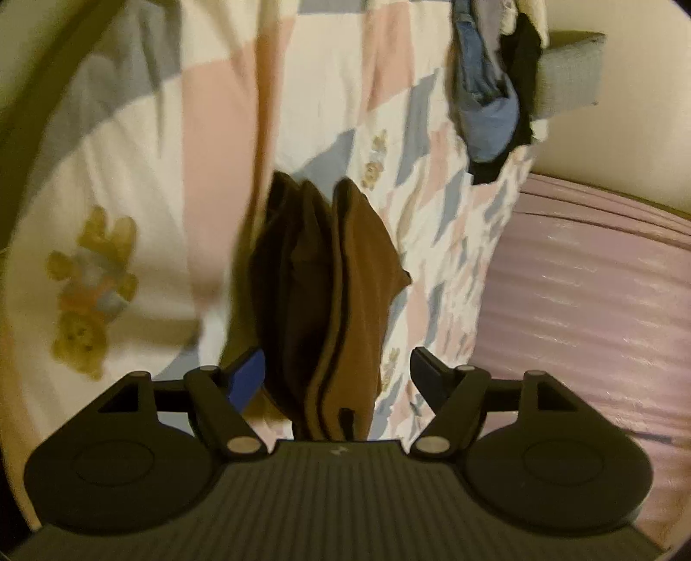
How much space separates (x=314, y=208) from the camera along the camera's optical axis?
0.193 meters

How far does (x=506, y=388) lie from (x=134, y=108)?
18.7 centimetres

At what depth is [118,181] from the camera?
115 mm

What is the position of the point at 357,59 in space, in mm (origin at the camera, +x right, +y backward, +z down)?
(15, -248, -199)

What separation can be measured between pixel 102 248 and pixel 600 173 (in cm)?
241.2

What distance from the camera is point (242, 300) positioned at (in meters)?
0.200

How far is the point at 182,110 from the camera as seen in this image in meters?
0.132

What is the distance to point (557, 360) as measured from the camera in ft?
4.909

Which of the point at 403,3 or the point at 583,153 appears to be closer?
the point at 403,3

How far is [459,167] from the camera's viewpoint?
616 mm

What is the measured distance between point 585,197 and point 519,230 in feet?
1.780

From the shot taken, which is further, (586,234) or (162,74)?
(586,234)

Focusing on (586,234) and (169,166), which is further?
(586,234)

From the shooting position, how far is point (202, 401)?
7.6cm

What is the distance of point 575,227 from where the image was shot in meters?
1.625

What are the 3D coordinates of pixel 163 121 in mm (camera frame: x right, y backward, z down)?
(-87, -126, -75)

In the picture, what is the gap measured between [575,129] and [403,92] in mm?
1970

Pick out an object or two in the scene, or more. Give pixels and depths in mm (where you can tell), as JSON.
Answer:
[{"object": "folded brown garment", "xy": [333, 298]}, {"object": "diamond-patterned quilt", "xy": [216, 130], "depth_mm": 152}]
